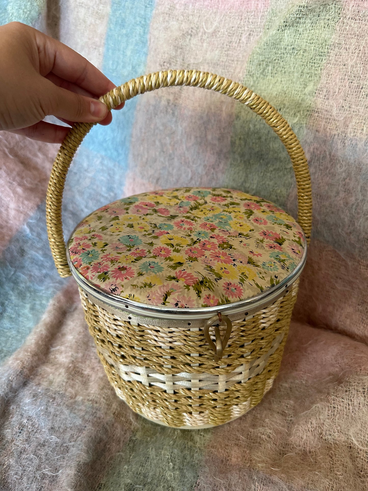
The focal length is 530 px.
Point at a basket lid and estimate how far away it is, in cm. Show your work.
Location: (188, 248)
Endpoints: (70, 250), (305, 244)
Size in the image = √((305 - 70)² + (250 - 244)²) = 235 px
Physical size ≈ 20.5 cm
Depth = focal length · physical size / size in the image = 530 · 20.5 / 235 = 46.2 cm
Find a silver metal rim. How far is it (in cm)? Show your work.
Location: (186, 312)
Endpoints: (76, 281), (282, 294)
Size in the image = √((282 - 76)² + (294 - 281)²) = 206 px
Physical size ≈ 16.0 cm
Depth = focal length · physical size / size in the image = 530 · 16.0 / 206 = 41.2 cm
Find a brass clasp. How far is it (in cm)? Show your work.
Location: (218, 334)
Endpoints: (217, 361), (219, 312)
Size in the image = √((219 - 217)² + (361 - 312)²) = 49 px
Physical size ≈ 3.8 cm
Depth = focal length · physical size / size in the image = 530 · 3.8 / 49 = 41.1 cm
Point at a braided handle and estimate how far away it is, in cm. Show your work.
Location: (160, 83)
Endpoints: (52, 172), (285, 121)
Size in the image = √((285 - 52)² + (172 - 121)²) = 239 px
Physical size ≈ 22.2 cm
Depth = focal length · physical size / size in the image = 530 · 22.2 / 239 = 49.2 cm
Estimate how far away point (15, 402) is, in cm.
53.8
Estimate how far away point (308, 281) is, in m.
0.631
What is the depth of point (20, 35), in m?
0.441
